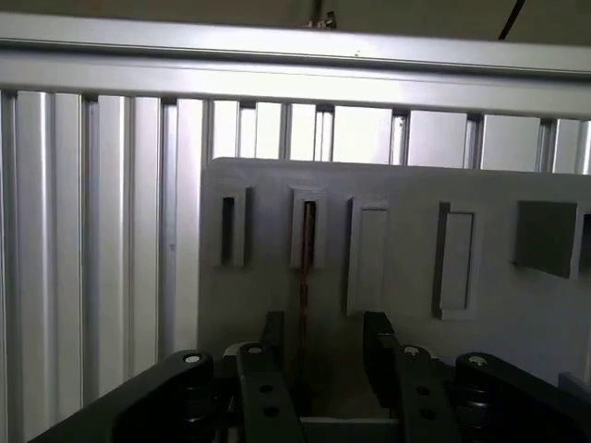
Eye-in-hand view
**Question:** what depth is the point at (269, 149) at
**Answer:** It's roughly 185 millimeters from the lens.

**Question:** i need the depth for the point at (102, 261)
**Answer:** The camera is 188 millimeters from the point at (102, 261).

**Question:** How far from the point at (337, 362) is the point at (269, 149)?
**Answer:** 115 millimeters

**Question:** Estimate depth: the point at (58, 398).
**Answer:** Its depth is about 193 millimeters.

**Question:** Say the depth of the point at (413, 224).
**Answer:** It's about 182 millimeters away.

